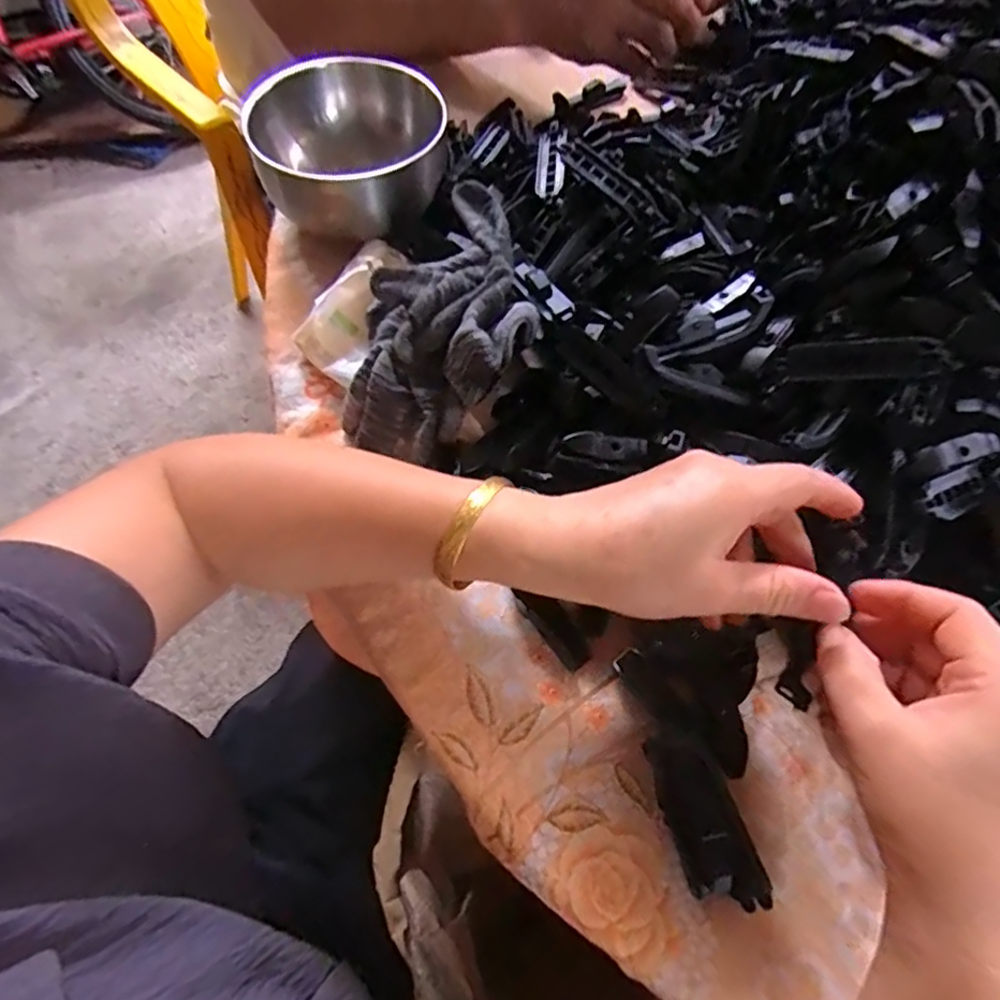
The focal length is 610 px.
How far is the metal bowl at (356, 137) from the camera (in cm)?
42.9
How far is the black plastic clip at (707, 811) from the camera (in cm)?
26.6
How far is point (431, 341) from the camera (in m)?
0.329
